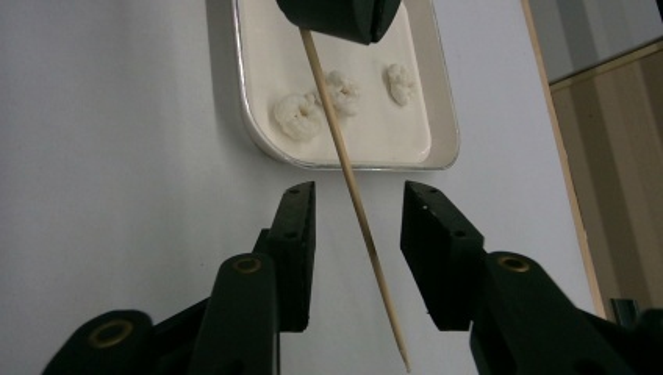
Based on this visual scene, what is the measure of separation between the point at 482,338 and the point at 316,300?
0.322ft

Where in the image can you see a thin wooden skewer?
[349, 177]

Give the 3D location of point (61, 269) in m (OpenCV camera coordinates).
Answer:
(-0.081, 0.025, 0.102)

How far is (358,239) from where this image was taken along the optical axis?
0.18 meters

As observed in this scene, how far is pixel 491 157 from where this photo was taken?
0.931 feet

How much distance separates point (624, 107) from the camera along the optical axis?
118.8 cm

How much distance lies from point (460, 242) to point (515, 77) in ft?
1.16

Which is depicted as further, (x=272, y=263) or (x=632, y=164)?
(x=632, y=164)

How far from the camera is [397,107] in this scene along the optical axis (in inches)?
8.50

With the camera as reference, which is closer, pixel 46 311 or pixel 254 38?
pixel 46 311

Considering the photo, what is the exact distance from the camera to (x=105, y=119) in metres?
0.12

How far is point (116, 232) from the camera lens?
0.11 meters

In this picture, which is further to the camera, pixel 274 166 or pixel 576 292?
pixel 576 292

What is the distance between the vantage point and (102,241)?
0.11 metres

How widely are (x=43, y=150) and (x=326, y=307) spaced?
12.1 cm

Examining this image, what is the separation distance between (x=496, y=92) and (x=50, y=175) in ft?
1.09

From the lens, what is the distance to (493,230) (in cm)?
26.1

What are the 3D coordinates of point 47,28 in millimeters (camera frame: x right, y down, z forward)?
(-95, -53, 113)
